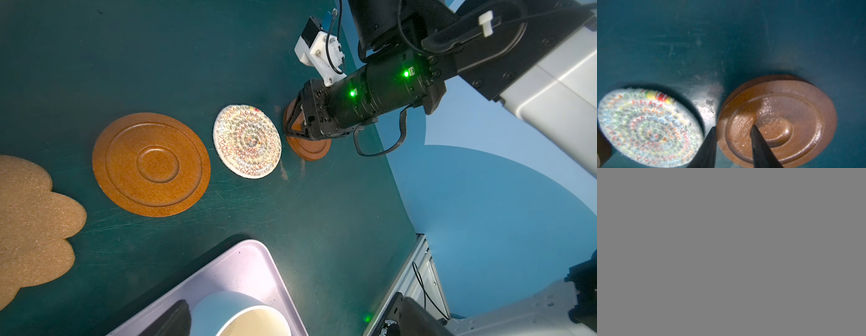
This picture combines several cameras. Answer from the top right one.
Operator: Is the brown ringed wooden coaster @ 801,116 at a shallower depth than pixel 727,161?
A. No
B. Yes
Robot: B
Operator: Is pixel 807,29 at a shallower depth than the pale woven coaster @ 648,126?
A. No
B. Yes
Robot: B
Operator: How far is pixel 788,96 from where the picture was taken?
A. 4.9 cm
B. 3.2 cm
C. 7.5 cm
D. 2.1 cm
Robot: C
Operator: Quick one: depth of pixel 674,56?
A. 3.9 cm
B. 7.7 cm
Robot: B
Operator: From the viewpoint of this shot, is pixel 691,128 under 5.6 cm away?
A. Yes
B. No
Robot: B
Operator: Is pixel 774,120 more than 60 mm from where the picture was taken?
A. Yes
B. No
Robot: A
